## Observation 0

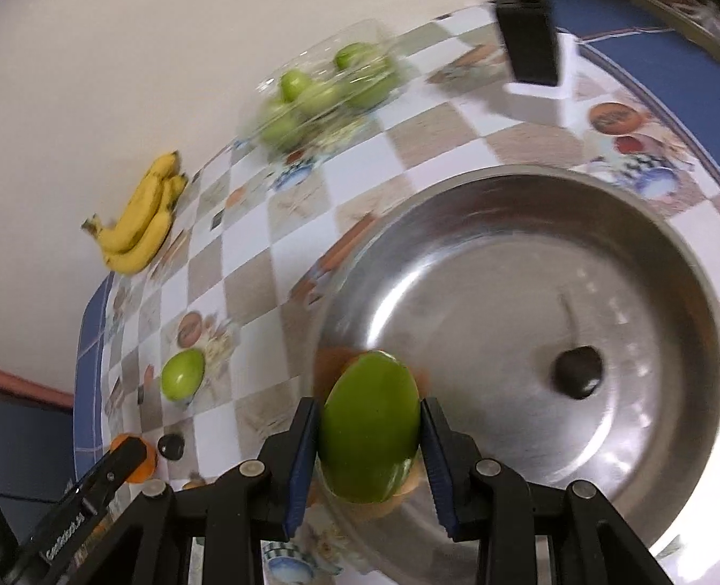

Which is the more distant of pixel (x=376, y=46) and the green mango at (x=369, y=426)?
pixel (x=376, y=46)

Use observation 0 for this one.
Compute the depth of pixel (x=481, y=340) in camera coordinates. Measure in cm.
about 17.1 centimeters

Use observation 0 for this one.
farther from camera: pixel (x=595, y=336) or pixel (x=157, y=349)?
pixel (x=157, y=349)

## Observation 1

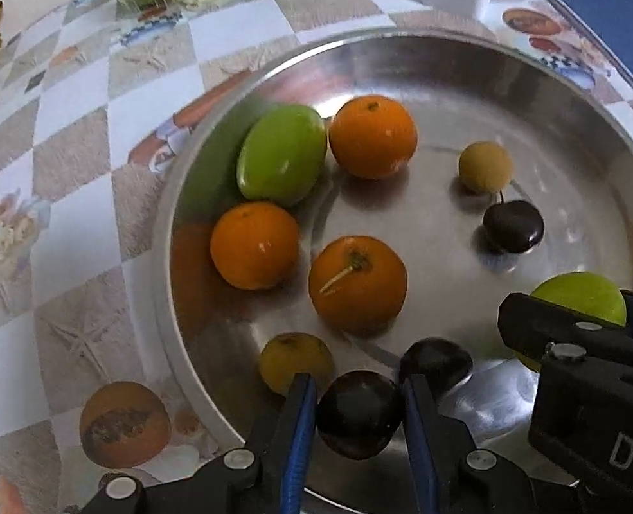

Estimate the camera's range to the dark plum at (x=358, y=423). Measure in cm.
about 10.3 centimeters

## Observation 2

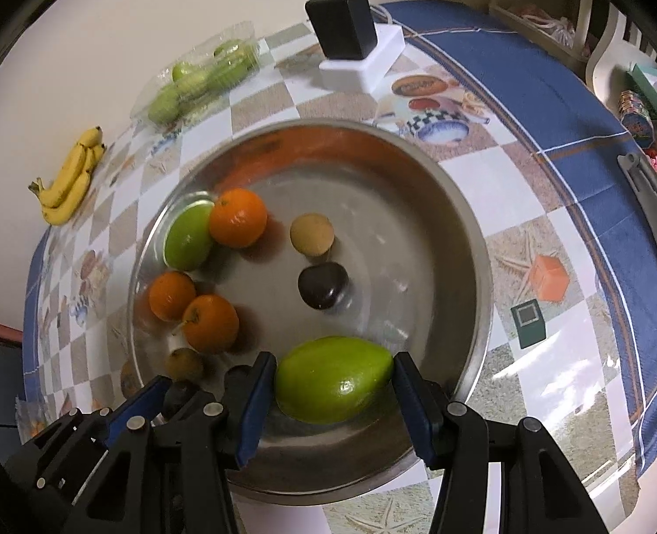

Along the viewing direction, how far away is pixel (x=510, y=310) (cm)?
about 12.3 centimeters

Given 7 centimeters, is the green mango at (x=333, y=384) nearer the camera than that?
no

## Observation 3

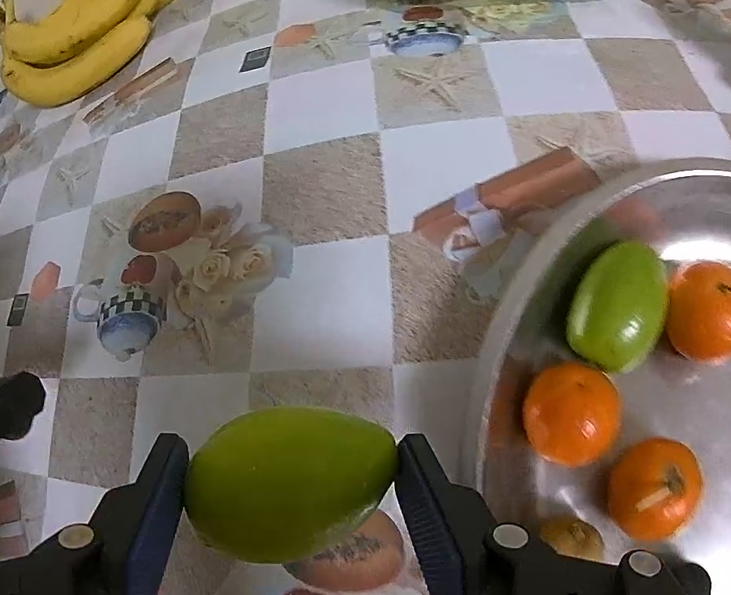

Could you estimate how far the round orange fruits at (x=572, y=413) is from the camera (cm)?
about 14.6 centimeters

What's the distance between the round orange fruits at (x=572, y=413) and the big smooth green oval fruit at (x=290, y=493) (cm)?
about 9.9 centimeters

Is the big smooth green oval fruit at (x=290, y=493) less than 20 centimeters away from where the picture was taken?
yes

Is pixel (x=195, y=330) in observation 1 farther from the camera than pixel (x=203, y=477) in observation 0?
no

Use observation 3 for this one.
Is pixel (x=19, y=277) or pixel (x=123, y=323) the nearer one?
pixel (x=123, y=323)

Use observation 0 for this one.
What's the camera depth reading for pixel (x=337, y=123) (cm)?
about 30.4 centimeters

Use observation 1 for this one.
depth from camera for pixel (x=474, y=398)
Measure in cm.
about 14.3 centimeters

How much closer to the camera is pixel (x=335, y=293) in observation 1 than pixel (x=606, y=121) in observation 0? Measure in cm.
3.7 centimeters

